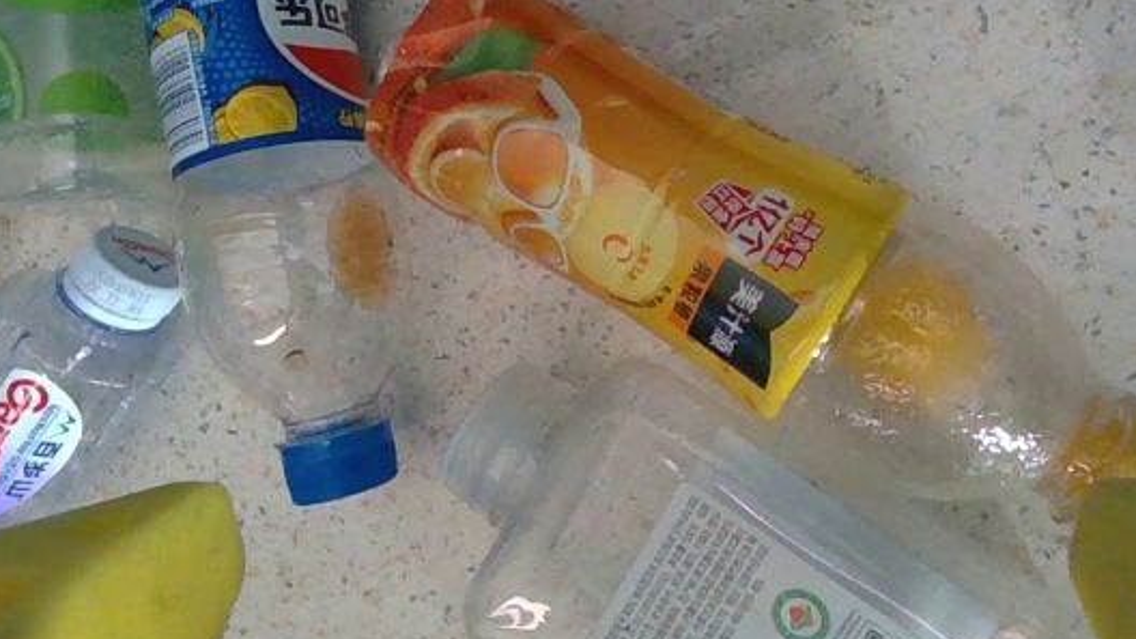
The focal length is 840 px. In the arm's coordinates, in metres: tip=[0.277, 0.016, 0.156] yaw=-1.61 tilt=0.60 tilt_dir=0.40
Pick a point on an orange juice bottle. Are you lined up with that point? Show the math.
Orange juice bottle: at (902, 353)
Going straight down, the gripper lands at: (770, 403)
Offset right in the image: about 0.027 m
Offset up in the image: about 0.011 m
Image right, in the arm's axes = (cos(yaw), sin(yaw)) = (cos(-1.61), sin(-1.61)) = (-0.039, -0.999)
Image up, in the arm's axes = (-sin(yaw), cos(yaw)) = (0.999, -0.039)
Move = offset right * image right + offset up * image up = 0.027 * (-0.039, -0.999) + 0.011 * (0.999, -0.039) = (0.010, -0.027) m
Goal = tip + move = (0.277, 0.016) + (0.010, -0.027) = (0.287, -0.011) m
Distance to move = sqrt(0.010^2 + (-0.027)^2) = 0.029 m
Lined up (within 0.02 m)? 0.029 >= 0.02, so no
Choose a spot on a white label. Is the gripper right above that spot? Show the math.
White label: at (22, 439)
Going straight down, the gripper lands at: (770, 403)
Offset right in the image: about -0.225 m
Offset up in the image: about -0.021 m
Image right, in the arm's axes = (cos(yaw), sin(yaw)) = (cos(-1.61), sin(-1.61)) = (-0.039, -0.999)
Image up, in the arm's axes = (-sin(yaw), cos(yaw)) = (0.999, -0.039)
Move = offset right * image right + offset up * image up = -0.225 * (-0.039, -0.999) + (-0.021) * (0.999, -0.039) = (-0.012, 0.226) m
Goal = tip + move = (0.277, 0.016) + (-0.012, 0.226) = (0.265, 0.242) m
Distance to move = sqrt((-0.012)^2 + 0.226^2) = 0.226 m
Lined up (within 0.02 m)? 0.226 >= 0.02, so no
